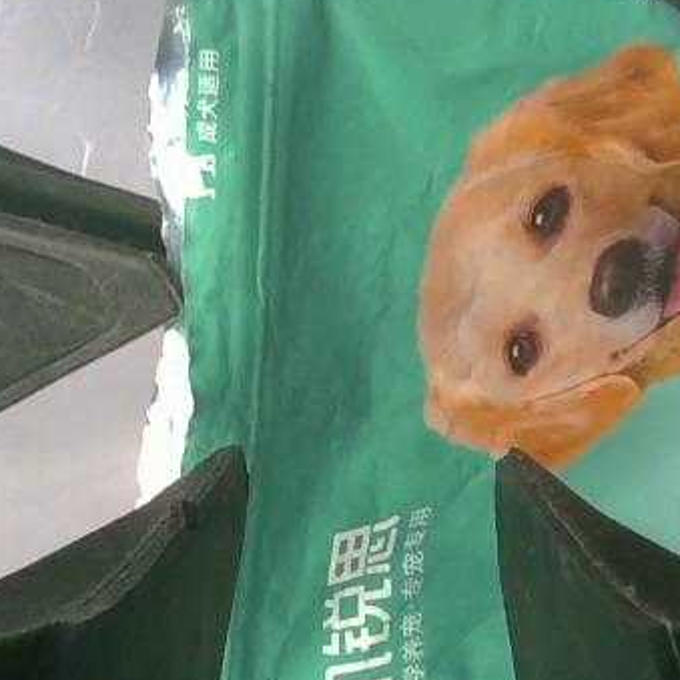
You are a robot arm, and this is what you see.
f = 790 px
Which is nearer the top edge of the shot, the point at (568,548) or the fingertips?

the fingertips

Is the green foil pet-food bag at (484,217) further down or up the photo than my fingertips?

up

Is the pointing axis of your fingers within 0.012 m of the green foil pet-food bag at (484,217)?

no

